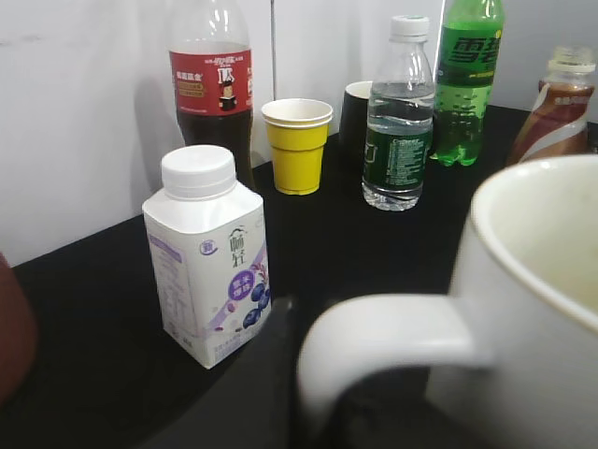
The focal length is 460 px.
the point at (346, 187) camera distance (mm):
493
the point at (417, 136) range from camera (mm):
413
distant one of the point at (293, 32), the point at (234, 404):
point at (293, 32)
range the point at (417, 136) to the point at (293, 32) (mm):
209
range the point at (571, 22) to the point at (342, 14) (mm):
347
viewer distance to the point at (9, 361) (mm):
252
